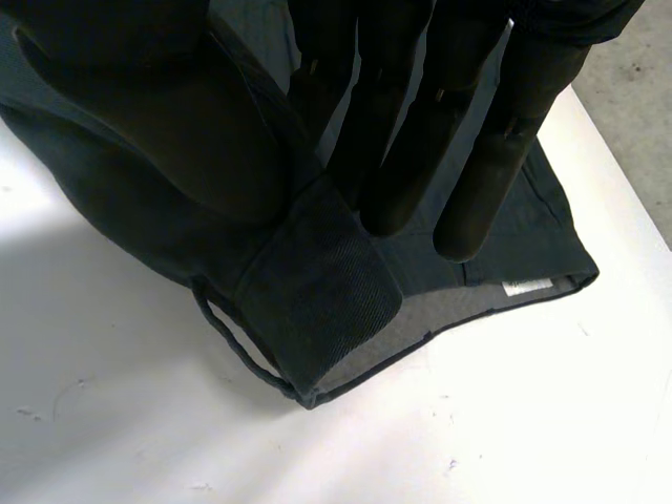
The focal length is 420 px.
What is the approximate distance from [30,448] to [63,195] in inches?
3.51

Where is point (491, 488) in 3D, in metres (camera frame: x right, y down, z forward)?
(0.089, 0.135, 0.230)

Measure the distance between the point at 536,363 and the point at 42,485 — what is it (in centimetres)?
29.2

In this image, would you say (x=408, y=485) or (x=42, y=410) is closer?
(x=42, y=410)

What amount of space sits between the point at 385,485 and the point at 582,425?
195 millimetres

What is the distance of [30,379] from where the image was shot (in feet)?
0.43

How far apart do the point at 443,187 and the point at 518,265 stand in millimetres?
87

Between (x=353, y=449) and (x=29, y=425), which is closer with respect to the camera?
(x=29, y=425)

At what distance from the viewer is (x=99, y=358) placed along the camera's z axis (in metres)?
0.14

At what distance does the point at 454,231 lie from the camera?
126 millimetres

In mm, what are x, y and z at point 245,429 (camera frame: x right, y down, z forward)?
(-35, 73, 165)

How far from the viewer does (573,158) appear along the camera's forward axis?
0.51 m

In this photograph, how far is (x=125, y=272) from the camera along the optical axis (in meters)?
0.16

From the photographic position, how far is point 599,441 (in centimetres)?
30.8

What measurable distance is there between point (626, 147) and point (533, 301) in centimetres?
44.7

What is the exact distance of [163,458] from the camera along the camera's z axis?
5.72 inches

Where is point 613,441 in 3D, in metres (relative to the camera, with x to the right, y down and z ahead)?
(0.219, 0.151, 0.319)

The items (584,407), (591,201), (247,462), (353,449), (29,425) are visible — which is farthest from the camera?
(591,201)

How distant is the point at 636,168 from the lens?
61.2 centimetres

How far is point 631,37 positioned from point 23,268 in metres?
0.74

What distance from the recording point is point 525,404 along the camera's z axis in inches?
10.76

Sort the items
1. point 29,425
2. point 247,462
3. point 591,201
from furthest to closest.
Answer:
point 591,201
point 247,462
point 29,425

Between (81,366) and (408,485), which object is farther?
(408,485)
